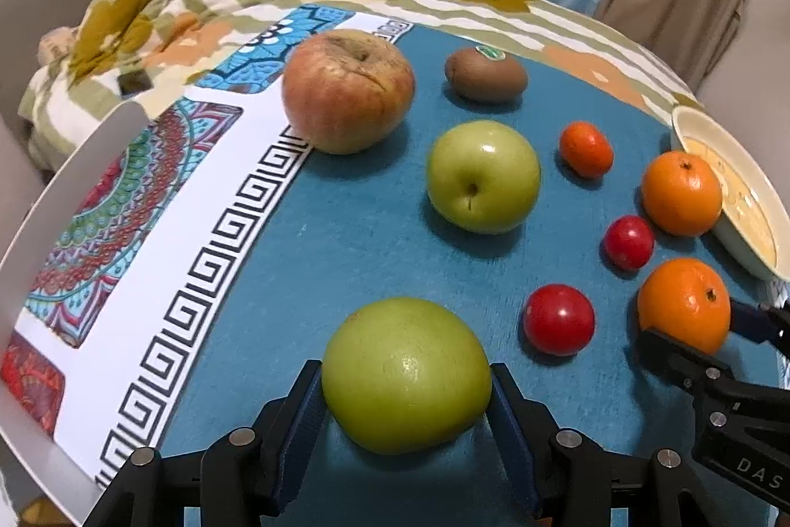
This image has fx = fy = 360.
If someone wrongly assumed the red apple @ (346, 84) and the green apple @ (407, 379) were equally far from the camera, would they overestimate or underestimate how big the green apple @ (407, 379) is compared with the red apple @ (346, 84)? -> overestimate
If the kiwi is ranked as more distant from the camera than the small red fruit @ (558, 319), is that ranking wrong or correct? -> correct
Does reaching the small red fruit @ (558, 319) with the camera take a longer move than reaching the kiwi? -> no
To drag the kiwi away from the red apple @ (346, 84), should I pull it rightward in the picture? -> yes
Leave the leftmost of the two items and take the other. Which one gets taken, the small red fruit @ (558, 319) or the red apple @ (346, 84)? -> the small red fruit
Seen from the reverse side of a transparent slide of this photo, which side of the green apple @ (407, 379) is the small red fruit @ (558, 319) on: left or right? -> left
